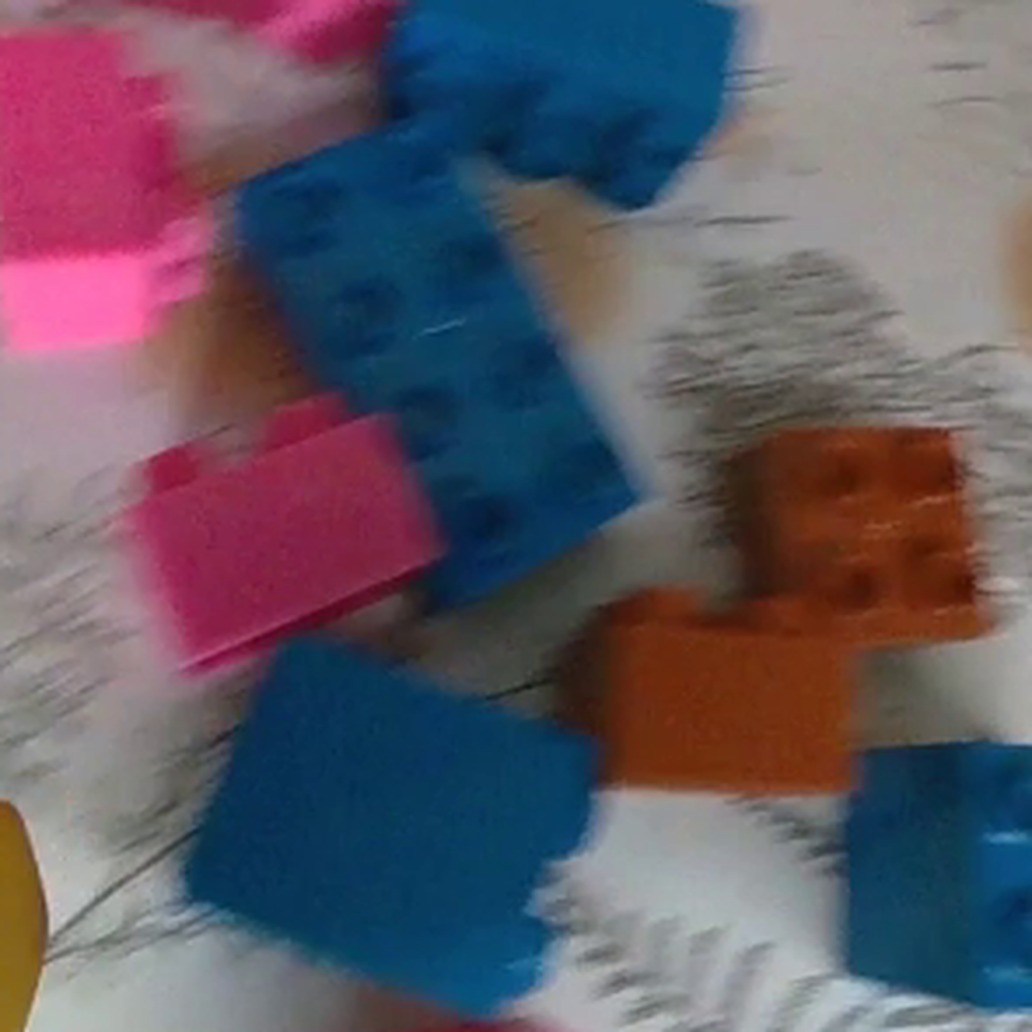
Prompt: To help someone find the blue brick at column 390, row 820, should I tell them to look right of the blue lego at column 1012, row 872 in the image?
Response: no

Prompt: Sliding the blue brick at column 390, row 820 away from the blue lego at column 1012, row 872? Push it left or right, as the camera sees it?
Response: left

